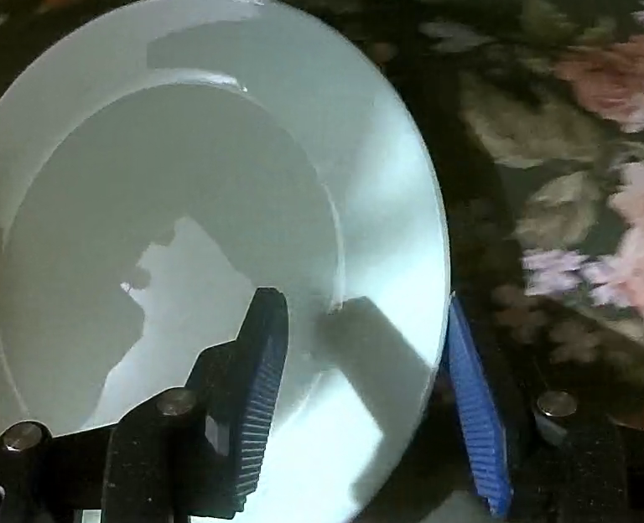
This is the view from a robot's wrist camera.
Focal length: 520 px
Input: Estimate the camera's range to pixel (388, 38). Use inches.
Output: Depth: 5.3 inches.
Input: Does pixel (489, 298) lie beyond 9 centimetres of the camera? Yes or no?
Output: Yes.
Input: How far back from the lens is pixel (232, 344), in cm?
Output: I'd estimate 9.6 centimetres.
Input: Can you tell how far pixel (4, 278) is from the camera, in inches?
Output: Depth: 6.2 inches.
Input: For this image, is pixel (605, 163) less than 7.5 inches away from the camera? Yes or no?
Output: Yes.
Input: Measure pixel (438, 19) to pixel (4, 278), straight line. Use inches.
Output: Best guess: 6.5 inches.
